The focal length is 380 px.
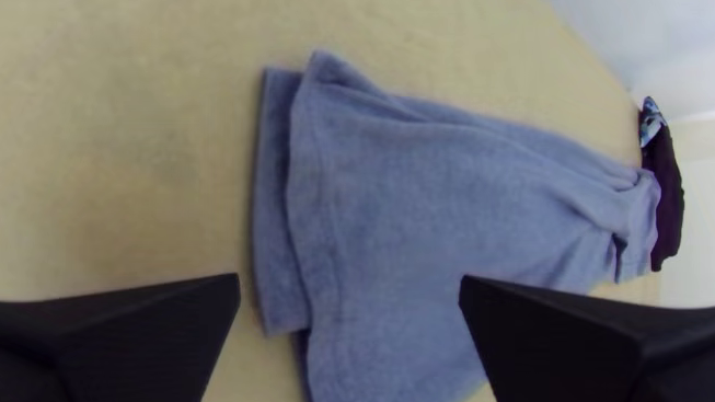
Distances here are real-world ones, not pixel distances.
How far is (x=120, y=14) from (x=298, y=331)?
6.11 inches

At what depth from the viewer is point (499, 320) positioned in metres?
0.086

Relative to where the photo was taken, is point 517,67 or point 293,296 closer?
point 293,296

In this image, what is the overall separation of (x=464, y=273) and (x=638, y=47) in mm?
659

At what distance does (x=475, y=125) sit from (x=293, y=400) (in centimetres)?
18.9

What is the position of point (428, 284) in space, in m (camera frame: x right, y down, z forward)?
(0.038, 0.045, 0.197)

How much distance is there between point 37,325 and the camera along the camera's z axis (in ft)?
0.133

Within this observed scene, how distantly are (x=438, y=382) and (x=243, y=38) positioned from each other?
8.29 inches

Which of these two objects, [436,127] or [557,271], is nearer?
[436,127]

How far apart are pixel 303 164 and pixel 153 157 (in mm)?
62

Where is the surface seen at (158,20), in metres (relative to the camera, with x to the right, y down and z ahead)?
(-0.082, -0.074, 0.127)

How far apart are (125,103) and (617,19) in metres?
0.671

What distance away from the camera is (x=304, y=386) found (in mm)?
159

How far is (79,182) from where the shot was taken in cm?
11.0

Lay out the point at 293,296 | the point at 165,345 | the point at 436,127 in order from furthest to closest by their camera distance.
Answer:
the point at 436,127
the point at 293,296
the point at 165,345

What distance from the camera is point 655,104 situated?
61.4 centimetres

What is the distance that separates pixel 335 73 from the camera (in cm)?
16.9

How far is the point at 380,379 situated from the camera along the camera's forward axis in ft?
0.589

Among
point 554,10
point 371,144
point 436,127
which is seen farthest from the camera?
point 554,10

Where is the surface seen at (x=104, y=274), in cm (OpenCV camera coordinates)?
(-9.2, 2.8, 11.4)

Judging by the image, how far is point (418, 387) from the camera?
19.4 centimetres

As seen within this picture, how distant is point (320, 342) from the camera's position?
160 millimetres

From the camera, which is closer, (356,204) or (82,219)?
(82,219)
